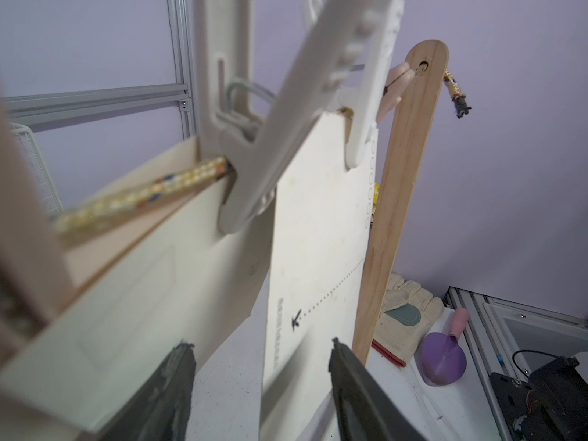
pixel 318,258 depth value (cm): 12
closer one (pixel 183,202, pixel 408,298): pixel 183,202
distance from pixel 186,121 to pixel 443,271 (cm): 76
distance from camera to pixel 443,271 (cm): 68
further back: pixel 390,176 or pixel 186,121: pixel 186,121
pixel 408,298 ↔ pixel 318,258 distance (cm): 58
